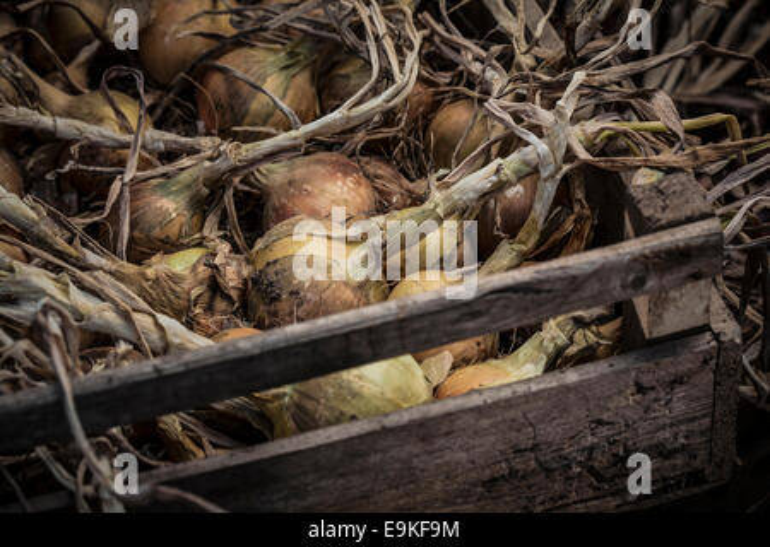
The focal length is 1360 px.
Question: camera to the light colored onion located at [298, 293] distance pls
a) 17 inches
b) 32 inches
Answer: b) 32 inches

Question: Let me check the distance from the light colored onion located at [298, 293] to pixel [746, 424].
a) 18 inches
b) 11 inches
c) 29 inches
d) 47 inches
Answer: b) 11 inches

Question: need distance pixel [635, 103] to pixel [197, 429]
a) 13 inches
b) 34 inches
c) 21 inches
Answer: a) 13 inches

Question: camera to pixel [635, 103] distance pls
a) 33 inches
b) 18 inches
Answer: a) 33 inches

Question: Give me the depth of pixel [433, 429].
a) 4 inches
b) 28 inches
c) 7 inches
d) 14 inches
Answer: b) 28 inches

